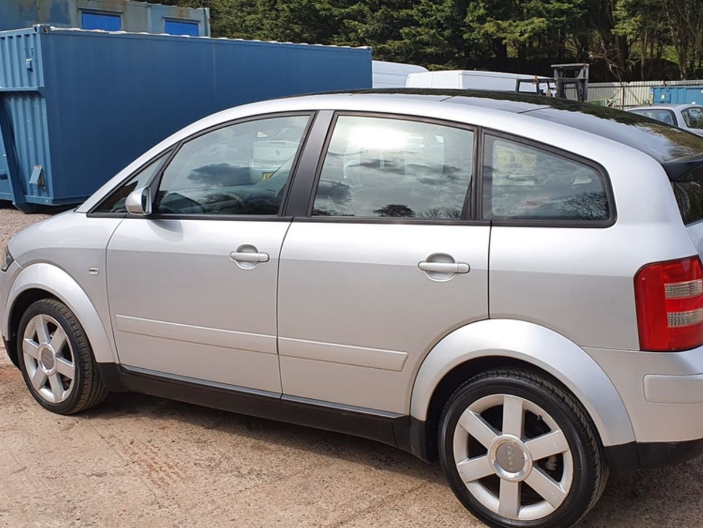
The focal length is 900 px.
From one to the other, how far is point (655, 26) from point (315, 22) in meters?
16.2

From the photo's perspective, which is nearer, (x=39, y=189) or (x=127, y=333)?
(x=127, y=333)

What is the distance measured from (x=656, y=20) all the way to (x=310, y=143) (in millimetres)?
41405

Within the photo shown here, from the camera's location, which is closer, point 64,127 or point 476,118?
point 476,118

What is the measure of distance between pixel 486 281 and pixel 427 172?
0.57 meters

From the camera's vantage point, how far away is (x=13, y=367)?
18.8 ft

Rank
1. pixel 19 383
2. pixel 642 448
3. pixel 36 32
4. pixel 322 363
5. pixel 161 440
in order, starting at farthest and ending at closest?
pixel 36 32 → pixel 19 383 → pixel 161 440 → pixel 322 363 → pixel 642 448

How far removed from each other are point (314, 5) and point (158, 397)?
41243 mm

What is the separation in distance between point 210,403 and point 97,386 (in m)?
0.76

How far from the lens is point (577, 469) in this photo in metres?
3.21

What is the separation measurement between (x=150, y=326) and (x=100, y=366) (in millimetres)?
449

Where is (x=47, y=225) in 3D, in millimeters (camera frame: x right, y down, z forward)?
(-1603, -202, 4808)

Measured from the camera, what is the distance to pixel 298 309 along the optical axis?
3782 millimetres

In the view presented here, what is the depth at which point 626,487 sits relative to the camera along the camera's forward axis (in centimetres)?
381

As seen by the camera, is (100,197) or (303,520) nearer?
(303,520)

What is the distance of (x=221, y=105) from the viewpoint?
15.7 metres

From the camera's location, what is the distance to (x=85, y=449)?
432 centimetres

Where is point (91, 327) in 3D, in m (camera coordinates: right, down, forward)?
(-1.30, 0.32, 4.52)

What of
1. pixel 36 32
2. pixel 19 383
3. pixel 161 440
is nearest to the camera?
pixel 161 440

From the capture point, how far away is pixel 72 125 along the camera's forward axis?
13812mm

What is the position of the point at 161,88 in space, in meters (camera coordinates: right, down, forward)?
(-3.08, -2.84, 14.78)

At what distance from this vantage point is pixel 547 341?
10.5 ft

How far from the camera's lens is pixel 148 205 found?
13.9 ft
